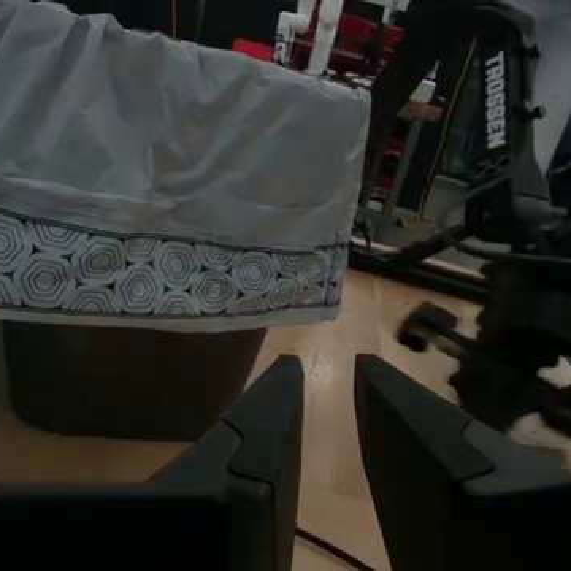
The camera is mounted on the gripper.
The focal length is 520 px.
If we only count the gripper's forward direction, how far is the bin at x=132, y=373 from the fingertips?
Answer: Still 17.2 centimeters.
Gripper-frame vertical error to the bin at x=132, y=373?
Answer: The gripper should go 9.5 centimeters down.
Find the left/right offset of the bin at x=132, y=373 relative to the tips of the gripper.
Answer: Maybe 10.2 centimeters to the left.
